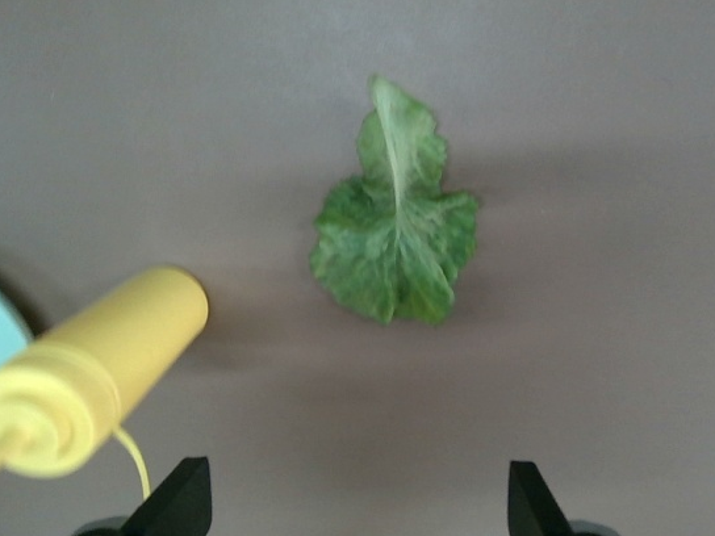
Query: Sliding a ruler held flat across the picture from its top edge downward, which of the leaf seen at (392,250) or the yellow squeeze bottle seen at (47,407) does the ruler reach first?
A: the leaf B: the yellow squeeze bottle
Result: A
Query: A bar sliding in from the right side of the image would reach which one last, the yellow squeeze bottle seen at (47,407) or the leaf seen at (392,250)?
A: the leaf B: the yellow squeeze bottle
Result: B
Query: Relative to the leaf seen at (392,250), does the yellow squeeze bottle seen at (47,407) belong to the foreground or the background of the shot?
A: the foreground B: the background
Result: A
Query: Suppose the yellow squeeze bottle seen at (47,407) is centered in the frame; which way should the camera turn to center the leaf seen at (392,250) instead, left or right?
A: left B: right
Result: B
